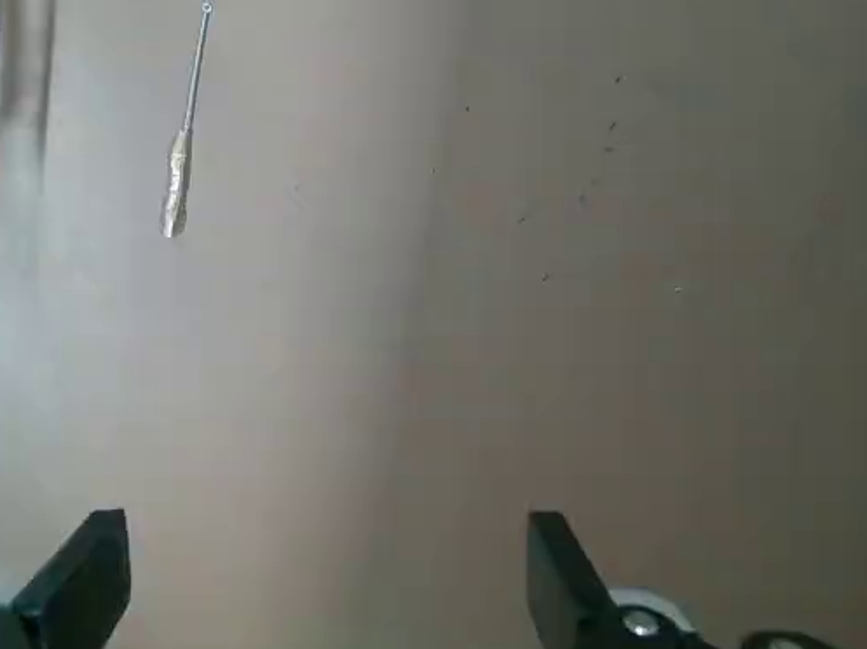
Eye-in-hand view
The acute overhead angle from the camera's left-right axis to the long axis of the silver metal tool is 78°.
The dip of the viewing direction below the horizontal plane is 75°.
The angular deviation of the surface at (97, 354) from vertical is 90°.
